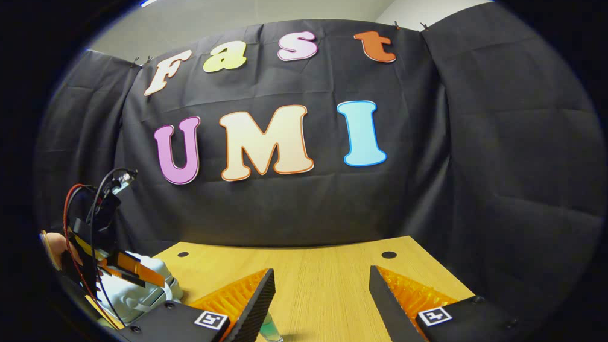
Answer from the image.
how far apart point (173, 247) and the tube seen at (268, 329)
Estimated: 774 mm.
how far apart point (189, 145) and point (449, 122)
Estimated: 1199 mm.
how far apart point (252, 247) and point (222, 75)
Estimated: 909 mm.
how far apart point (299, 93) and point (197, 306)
Estimated: 850 mm.
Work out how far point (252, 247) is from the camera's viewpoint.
Around 749 mm.
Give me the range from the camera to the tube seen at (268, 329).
218 mm or so.
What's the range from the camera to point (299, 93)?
The depth is 784 mm.
